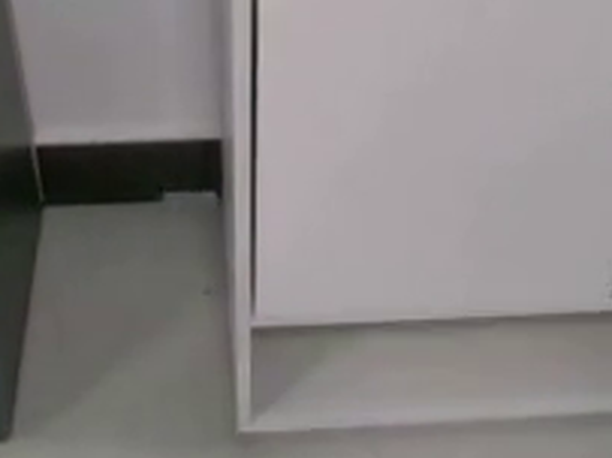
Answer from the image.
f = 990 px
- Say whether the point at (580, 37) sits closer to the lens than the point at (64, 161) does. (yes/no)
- Yes.
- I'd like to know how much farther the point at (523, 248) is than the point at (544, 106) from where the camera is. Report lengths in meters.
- About 0.083 m.
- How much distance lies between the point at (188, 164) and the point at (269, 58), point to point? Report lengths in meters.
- About 0.408 m.
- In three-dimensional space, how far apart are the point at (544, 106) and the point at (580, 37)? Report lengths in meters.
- About 0.047 m.
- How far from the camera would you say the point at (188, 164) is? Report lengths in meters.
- About 0.903 m.
